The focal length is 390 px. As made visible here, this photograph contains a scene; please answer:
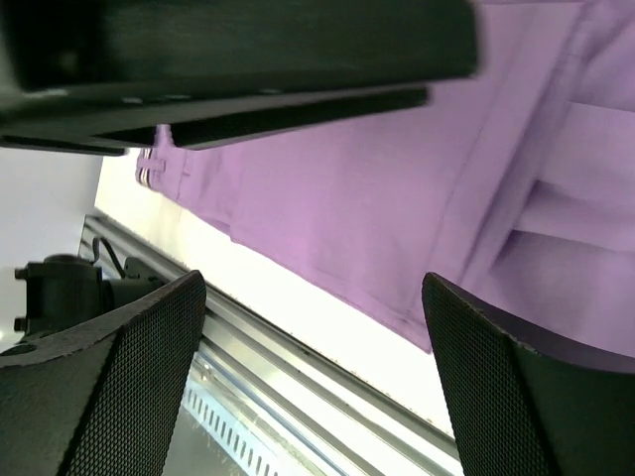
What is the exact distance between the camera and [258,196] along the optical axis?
13.58 inches

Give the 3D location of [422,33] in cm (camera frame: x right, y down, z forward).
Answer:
(1.8, -3.6, 6.9)

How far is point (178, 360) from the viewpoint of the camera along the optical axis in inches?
4.76

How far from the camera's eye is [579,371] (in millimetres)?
62

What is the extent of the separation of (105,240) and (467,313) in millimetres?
632

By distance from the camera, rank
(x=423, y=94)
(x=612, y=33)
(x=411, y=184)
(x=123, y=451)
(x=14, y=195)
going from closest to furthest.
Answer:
(x=123, y=451) < (x=423, y=94) < (x=612, y=33) < (x=411, y=184) < (x=14, y=195)

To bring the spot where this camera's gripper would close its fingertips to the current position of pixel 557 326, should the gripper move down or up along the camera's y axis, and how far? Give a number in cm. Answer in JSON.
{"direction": "down", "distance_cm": 2.7}

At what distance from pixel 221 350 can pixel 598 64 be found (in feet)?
1.215

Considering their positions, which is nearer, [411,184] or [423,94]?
[423,94]

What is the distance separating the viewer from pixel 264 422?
344 millimetres

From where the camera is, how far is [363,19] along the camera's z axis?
0.068 meters

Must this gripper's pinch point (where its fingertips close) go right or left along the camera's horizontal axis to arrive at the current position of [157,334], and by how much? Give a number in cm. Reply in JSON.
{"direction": "left", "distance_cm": 4.1}

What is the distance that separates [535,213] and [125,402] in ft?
0.649

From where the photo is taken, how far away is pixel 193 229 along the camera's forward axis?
44.9 cm

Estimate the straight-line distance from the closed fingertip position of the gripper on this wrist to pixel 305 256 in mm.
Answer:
153

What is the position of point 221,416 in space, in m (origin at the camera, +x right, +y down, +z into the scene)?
(-0.097, 0.178, 0.385)

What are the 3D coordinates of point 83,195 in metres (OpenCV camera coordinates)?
(-0.415, -0.074, 0.680)

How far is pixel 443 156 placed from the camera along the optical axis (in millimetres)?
229

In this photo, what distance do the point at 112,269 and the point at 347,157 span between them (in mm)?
470

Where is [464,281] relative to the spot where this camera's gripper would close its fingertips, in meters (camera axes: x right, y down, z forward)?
(0.085, 0.007, 0.069)

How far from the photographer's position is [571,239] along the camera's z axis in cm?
18.9

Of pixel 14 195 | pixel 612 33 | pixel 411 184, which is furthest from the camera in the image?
pixel 14 195

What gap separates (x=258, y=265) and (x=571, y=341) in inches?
11.99

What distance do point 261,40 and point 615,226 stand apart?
18.6 cm

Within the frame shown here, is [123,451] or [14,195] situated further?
[14,195]

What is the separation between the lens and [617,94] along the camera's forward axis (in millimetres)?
176

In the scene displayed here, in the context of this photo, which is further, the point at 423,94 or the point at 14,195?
the point at 14,195
